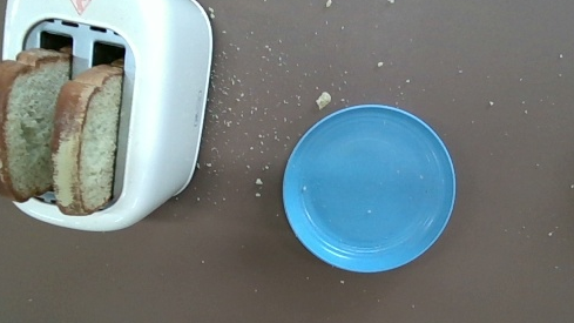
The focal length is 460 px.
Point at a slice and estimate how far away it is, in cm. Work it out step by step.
Pixel: (15, 103)
Edges: (5, 195), (29, 49)
Size in the image = √((29 − 5)² + (195 − 49)²) = 148 px
Real size ≈ 10.5 cm
Distance from the camera = focal length × real size / size in the image = 460 × 10.5 / 148 = 32.6 cm
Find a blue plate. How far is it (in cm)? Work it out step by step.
Pixel: (371, 176)
Edges: (283, 188), (454, 188)
Size in the image = 454 − 283 = 171 px
Real size ≈ 19.7 cm
Distance from the camera = focal length × real size / size in the image = 460 × 19.7 / 171 = 53.0 cm
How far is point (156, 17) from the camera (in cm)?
35.1
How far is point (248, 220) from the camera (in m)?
0.553
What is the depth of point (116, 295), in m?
0.576
